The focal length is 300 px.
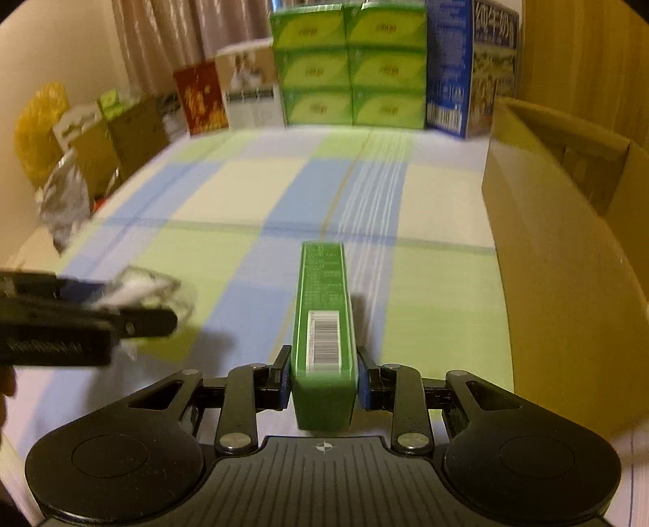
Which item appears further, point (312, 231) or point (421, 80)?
point (421, 80)

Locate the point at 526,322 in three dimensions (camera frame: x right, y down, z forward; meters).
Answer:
(0.137, 0.028, 0.170)

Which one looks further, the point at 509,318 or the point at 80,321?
the point at 509,318

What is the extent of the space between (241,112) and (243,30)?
104.0 cm

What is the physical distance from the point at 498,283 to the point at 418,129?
36.3cm

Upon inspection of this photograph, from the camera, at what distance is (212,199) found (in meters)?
0.380

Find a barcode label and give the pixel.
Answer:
(324, 341)

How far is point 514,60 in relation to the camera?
0.401 m

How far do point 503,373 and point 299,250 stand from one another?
0.210 metres

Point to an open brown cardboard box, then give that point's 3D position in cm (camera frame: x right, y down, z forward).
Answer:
(568, 227), at (12.6, -2.7, 11.7)

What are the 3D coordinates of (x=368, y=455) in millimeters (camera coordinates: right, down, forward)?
(9, 35, 54)

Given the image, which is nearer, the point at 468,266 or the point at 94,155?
the point at 468,266

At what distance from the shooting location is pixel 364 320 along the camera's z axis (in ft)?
0.757

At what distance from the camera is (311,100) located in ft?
1.604

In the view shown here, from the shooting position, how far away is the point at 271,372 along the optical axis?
0.103 m

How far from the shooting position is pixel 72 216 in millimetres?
829

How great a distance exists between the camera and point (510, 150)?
212 mm

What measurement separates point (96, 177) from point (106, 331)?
4.016 feet

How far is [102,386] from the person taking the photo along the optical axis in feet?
0.657
